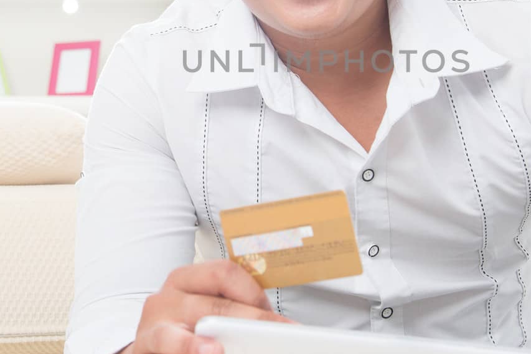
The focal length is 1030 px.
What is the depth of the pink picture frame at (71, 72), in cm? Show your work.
Edge pixels: (74, 42), (74, 96)
True size: about 16.8 cm
Size in pixels = 96 - 42 = 54 px
Depth = focal length * true size / size in pixels = 1030 * 16.8 / 54 = 320.4 cm
